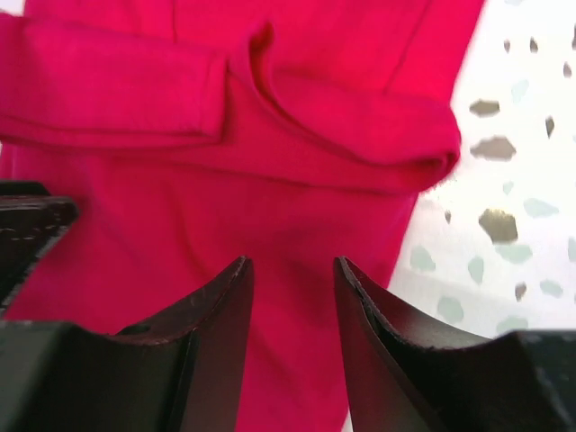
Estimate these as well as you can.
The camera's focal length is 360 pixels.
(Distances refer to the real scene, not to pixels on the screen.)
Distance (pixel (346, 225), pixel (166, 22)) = 0.136 metres
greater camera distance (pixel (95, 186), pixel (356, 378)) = pixel (95, 186)
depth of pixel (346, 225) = 0.169 metres
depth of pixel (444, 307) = 0.184 metres
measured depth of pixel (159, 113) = 0.163 metres
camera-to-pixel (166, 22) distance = 0.177 metres
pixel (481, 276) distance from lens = 0.180 metres
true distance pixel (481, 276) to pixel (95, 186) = 0.201 metres
